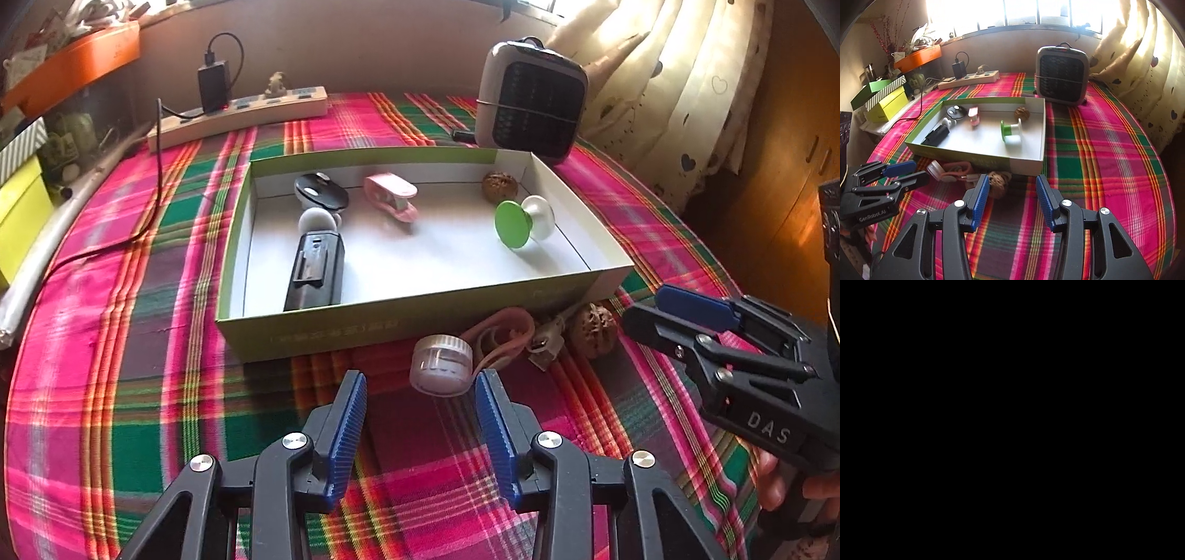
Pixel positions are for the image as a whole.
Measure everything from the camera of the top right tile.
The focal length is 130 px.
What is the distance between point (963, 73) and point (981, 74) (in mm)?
84

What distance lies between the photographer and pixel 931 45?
1.346ft

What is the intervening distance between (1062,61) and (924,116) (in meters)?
0.37

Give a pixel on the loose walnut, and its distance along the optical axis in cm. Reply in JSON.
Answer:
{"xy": [998, 183], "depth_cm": 13.6}

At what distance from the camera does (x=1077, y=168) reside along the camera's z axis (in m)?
0.17

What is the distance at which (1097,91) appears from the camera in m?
0.35

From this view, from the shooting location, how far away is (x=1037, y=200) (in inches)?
5.64

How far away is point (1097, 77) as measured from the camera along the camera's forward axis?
38.4 cm

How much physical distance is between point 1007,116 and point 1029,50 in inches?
15.78

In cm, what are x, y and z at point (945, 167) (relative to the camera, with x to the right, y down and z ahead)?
(-9.1, 3.2, 16.7)

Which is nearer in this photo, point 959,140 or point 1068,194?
point 1068,194

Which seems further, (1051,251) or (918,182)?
(918,182)

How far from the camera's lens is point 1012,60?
0.50 meters

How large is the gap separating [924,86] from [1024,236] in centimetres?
70.3

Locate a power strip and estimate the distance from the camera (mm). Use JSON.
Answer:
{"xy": [969, 80], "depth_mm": 423}

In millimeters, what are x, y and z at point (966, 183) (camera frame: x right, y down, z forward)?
(-56, 48, 153)

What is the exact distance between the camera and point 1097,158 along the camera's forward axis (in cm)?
17.2

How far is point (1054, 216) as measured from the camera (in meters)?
0.07

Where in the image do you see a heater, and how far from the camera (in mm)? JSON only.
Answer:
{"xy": [1062, 75], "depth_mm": 229}

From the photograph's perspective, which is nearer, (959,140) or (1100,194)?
(1100,194)
